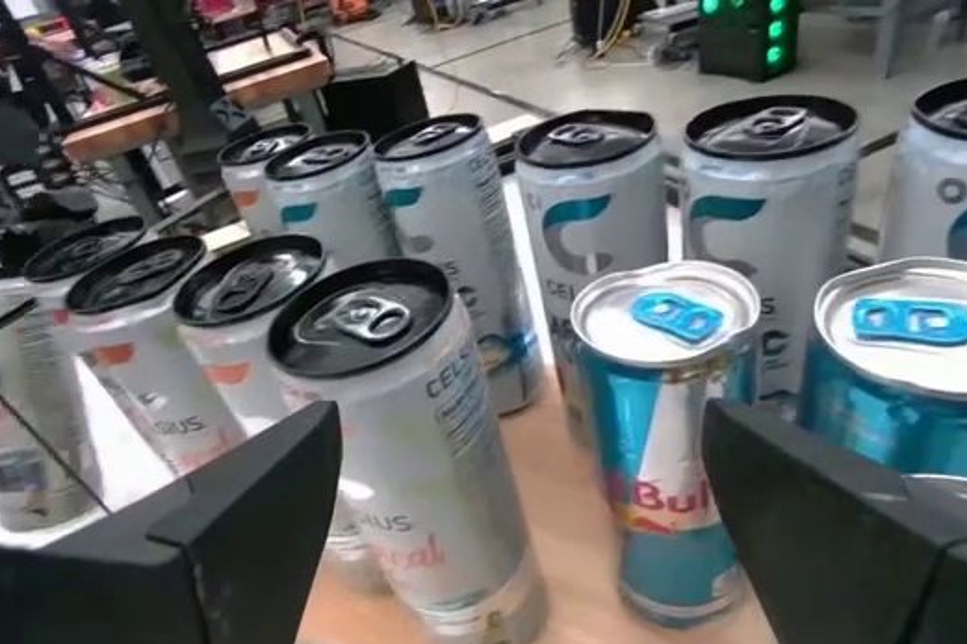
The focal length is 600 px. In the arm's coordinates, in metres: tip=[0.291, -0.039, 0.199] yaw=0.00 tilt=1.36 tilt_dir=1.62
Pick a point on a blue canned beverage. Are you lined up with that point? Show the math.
Blue canned beverage: at (934, 379)
Spot straight below the gripper: (556, 539)
Offset right in the picture ≈ 0.087 m
Offset up in the picture ≈ 0.021 m
Picture right, in the arm's axes = (cos(yaw), sin(yaw)) = (cos(0.00), sin(0.00)) = (1.000, 0.000)
Picture up, in the arm's axes = (-sin(yaw), cos(yaw)) = (0.000, 1.000)
Move = offset right × picture right + offset up × picture up = 0.087 × (1.000, 0.000) + 0.021 × (0.000, 1.000) = (0.087, 0.021) m
New position = tip + move = (0.291, -0.039) + (0.087, 0.021) = (0.378, -0.018) m
Distance to move = √(0.087² + 0.021²) = 0.089 m
Lined up (within 0.02 m)? 0.089 ≥ 0.02, so no
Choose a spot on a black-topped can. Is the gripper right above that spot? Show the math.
Black-topped can: at (372, 349)
Spot straight below the gripper: (556, 539)
Offset right in the picture ≈ -0.037 m
Offset up in the picture ≈ 0.043 m
Picture right, in the arm's axes = (cos(yaw), sin(yaw)) = (cos(0.00), sin(0.00)) = (1.000, 0.000)
Picture up, in the arm's axes = (-sin(yaw), cos(yaw)) = (0.000, 1.000)
Move = offset right × picture right + offset up × picture up = -0.037 × (1.000, 0.000) + 0.043 × (0.000, 1.000) = (-0.037, 0.043) m
New position = tip + move = (0.291, -0.039) + (-0.037, 0.043) = (0.254, 0.004) m
Distance to move = √((-0.037)² + 0.043²) = 0.057 m
Lined up (within 0.02 m)? 0.057 ≥ 0.02, so no
